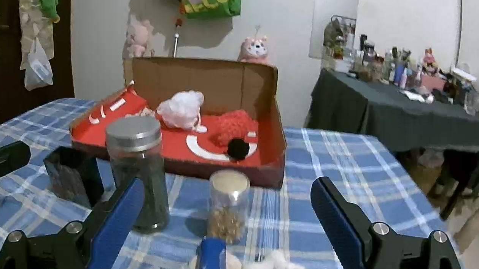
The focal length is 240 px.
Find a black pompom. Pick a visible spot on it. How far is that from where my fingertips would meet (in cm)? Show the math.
Where the fingertips would meet: pixel (227, 179), depth: about 12.9 cm
Black pompom: pixel (239, 148), depth: about 39.2 cm
Forward = object depth - fingertip depth = 39.2 - 12.9 = 26.3 cm
Right of the fingertips: about 2.2 cm
Down from the fingertips: about 2.0 cm
Distance = sqrt(forward^2 + right^2 + down^2) = sqrt(26.3^2 + 2.2^2 + 2.0^2) = 26.5 cm
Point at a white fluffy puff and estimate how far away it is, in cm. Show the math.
Pixel: (180, 105)
Edge pixels: (178, 128), (180, 91)
Size in pixels = sqrt((180 - 178)^2 + (128 - 91)^2) = 37 px
Real size: about 7.4 cm
Depth = focal length * real size / size in pixels = 240 * 7.4 / 37 = 48.0 cm
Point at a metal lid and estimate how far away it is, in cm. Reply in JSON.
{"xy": [134, 133], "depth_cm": 19.9}
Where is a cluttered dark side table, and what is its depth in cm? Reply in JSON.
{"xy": [399, 108], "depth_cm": 72.2}
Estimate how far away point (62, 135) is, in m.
0.423
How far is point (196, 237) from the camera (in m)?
0.240
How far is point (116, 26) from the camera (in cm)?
143.7
